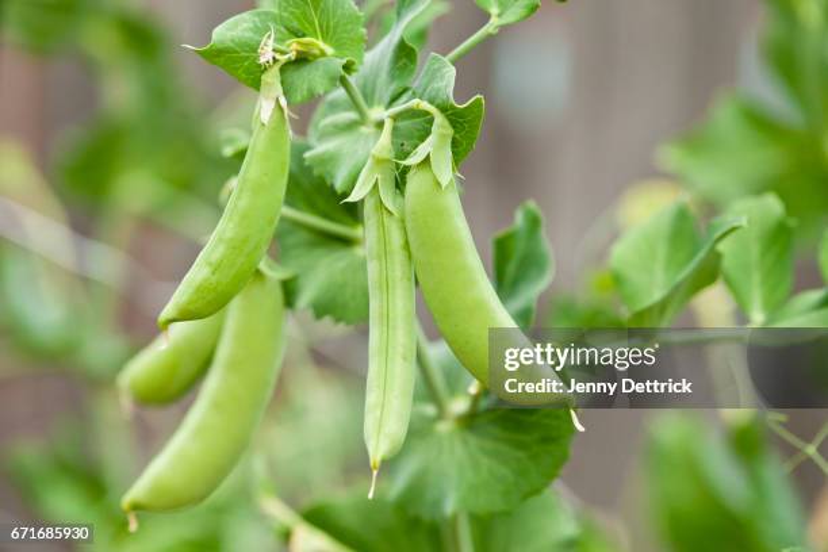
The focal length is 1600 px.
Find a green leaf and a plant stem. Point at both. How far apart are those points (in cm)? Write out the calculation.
Green leaf: pixel (479, 460), depth ≈ 41.2 cm
Plant stem: pixel (432, 374), depth ≈ 40.7 cm
Offset across the image ≈ 2.6 cm
Depth offset = 41.2 - 40.7 = 0.5 cm
Straight-line distance = √(offset across the image² + depth offset²) = √(2.6² + 0.5²) = 2.6 cm
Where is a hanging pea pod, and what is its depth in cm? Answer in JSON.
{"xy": [386, 306], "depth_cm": 34.0}
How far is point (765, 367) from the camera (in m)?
0.441
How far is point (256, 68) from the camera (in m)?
0.353
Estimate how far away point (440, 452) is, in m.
0.420
